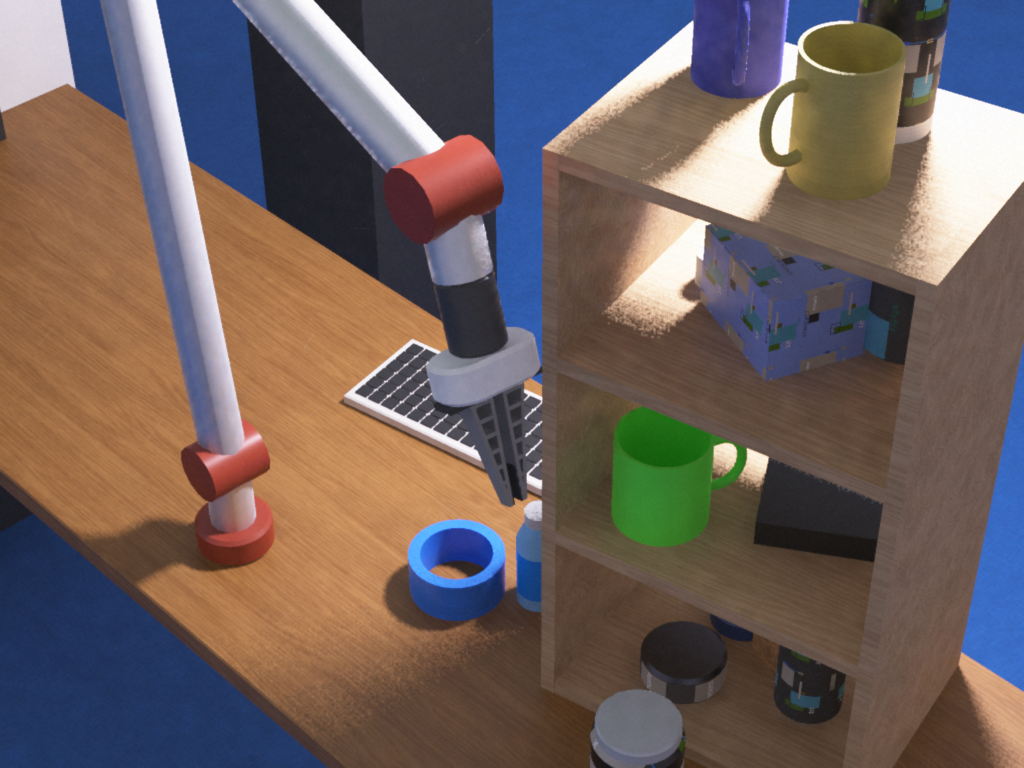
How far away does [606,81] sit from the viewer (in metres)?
4.126

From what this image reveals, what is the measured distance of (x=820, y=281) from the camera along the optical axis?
1610mm

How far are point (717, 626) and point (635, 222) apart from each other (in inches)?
18.91

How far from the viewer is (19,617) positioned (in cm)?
293.8

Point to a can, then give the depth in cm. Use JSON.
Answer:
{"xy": [683, 662], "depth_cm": 189.9}

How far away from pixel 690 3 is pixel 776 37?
287.4 cm

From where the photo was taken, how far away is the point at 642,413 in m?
1.789

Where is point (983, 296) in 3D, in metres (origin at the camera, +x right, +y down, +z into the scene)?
(0.367, -0.068, 1.523)

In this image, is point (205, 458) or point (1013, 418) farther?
point (1013, 418)

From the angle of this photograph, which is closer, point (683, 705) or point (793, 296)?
point (793, 296)

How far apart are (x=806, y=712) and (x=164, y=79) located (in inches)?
33.23

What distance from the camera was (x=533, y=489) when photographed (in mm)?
2157

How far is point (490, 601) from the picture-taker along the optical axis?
2.015 metres

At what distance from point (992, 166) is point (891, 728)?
1.834 feet

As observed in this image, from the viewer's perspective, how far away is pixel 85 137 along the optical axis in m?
2.734

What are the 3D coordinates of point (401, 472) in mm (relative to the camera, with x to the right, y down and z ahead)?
(-124, 99, 2190)

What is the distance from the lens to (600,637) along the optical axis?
1.973m

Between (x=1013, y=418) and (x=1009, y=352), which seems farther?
(x=1013, y=418)
